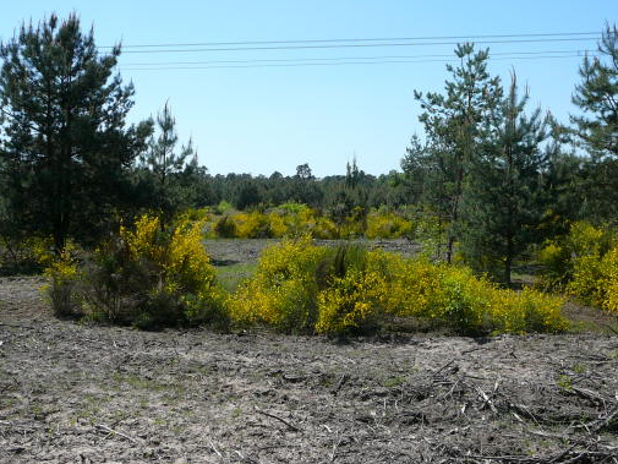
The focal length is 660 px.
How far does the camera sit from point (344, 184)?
1817 inches

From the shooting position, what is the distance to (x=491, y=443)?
193 inches

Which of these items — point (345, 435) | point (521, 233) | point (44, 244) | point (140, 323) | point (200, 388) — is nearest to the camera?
point (345, 435)

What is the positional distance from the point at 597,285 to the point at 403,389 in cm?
680

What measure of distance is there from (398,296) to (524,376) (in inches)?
109

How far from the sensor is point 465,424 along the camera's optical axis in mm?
5345

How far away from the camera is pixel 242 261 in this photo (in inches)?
748

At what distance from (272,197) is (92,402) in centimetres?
5141

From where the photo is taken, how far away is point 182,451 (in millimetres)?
4704

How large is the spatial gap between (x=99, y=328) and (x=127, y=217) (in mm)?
8613

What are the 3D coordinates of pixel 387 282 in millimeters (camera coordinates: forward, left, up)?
(9525, -1138, -729)

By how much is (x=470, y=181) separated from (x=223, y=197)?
52.6 meters

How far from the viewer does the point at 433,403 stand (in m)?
5.80

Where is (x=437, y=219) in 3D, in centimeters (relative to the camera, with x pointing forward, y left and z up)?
(1599, -313, 30)

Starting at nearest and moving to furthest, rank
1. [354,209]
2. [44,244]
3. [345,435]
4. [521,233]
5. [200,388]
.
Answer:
[345,435]
[200,388]
[521,233]
[44,244]
[354,209]

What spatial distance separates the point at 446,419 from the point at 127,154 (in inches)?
552

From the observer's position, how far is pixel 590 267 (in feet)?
38.7

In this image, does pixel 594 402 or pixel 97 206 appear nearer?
pixel 594 402

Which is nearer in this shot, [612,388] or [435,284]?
[612,388]

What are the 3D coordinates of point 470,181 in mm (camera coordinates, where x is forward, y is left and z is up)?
(13503, -3324, 1031)

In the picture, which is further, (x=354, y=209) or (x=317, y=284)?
(x=354, y=209)

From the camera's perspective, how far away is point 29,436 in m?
4.83

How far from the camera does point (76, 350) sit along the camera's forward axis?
7.51 metres
